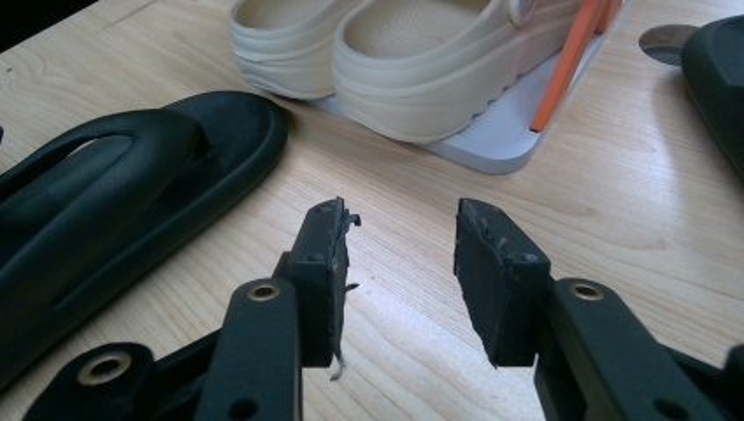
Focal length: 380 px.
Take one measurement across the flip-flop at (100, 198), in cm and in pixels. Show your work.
Real size: about 8.6 cm
Edges: (53, 140), (153, 264)
Size in the image = sqrt((153 - 53)^2 + (264 - 140)^2) = 159 px
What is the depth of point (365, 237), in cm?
20.6
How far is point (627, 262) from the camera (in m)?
0.18
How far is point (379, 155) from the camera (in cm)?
23.9
